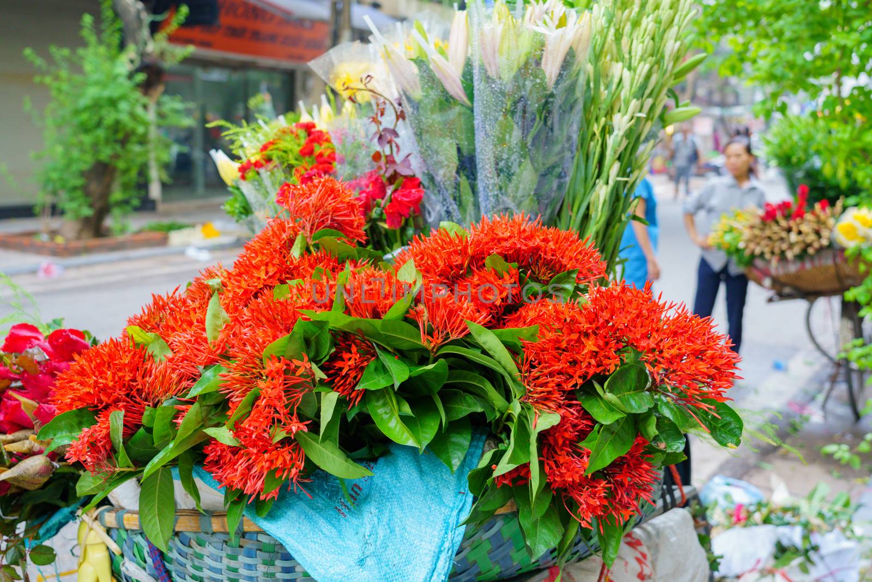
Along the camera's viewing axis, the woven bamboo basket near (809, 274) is 466 cm out.
